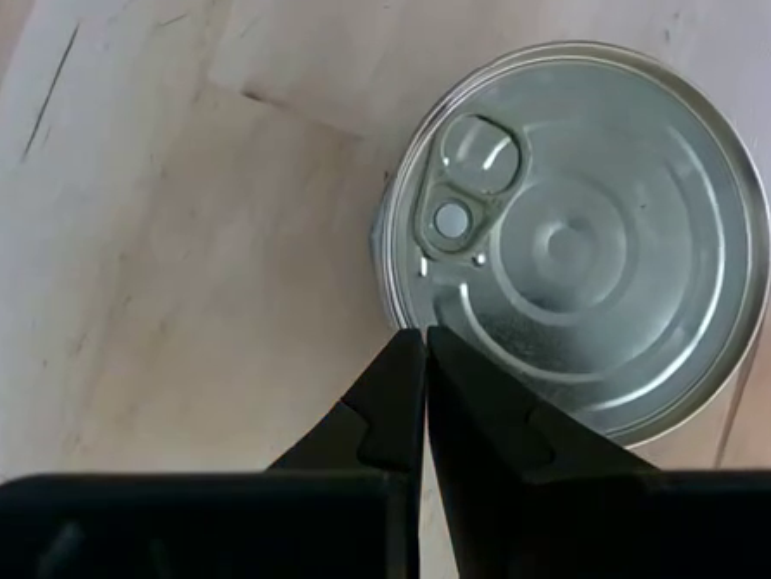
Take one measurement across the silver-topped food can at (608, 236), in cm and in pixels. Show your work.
Actual span ≈ 8.3 cm
Endpoints: (416, 134), (760, 318)
Span in pixels = √((760 − 416)² + (318 − 134)²) = 390 px
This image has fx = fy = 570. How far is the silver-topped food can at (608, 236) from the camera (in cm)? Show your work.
Depth = focal length × actual span / span in pixels = 570 × 8.3 / 390 = 12.1 cm
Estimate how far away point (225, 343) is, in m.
0.147
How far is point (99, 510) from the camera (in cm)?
3.4
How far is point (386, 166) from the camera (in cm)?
15.4
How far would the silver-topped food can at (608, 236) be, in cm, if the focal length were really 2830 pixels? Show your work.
Depth = focal length × actual span / span in pixels = 2830 × 8.3 / 390 = 60.2 cm
